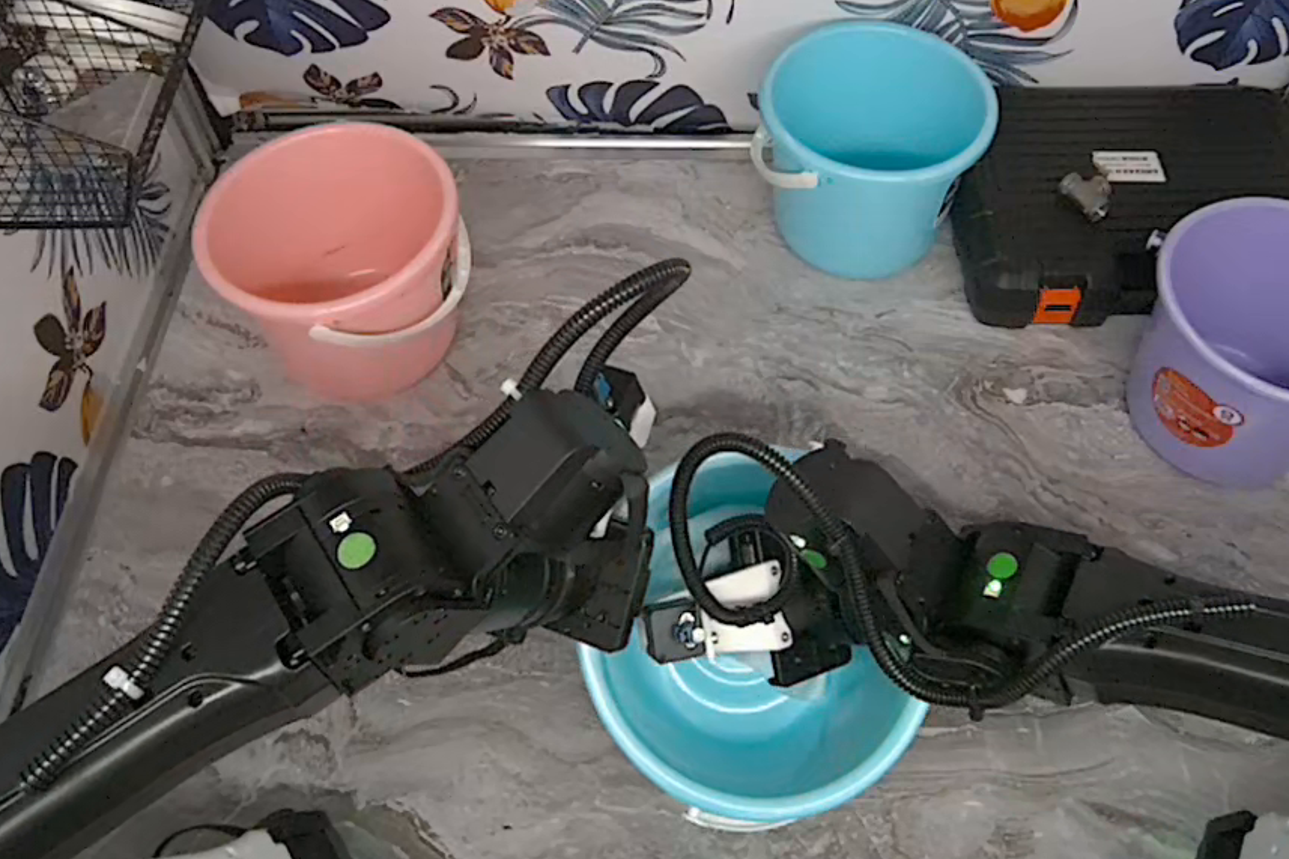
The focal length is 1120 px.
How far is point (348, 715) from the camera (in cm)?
86.1
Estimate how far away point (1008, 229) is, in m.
1.07
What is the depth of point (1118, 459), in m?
1.00
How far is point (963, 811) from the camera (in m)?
0.82
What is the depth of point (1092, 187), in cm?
107.7
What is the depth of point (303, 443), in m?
1.01
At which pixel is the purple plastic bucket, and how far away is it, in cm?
(1271, 325), 88.2 cm
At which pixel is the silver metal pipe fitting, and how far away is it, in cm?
(1092, 194), 107.7 cm
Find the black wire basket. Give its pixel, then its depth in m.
(32, 62), 0.846 m
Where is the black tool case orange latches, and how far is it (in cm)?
(1059, 215), 108.2 cm
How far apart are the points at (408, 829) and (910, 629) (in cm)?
44.8
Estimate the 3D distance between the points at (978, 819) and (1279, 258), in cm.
50.4
